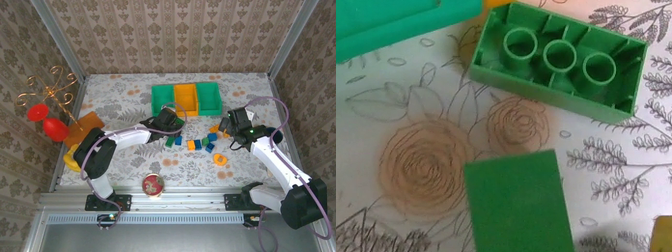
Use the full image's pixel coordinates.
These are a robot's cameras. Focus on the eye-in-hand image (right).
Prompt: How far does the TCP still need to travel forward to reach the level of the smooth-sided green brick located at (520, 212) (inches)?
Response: 1.0 inches in the pointing direction.

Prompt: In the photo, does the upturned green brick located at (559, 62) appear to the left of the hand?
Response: no

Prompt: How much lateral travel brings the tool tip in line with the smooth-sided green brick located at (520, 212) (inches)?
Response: About 0.4 inches to the right.

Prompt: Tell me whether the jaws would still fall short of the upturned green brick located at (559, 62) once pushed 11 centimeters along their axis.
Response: no

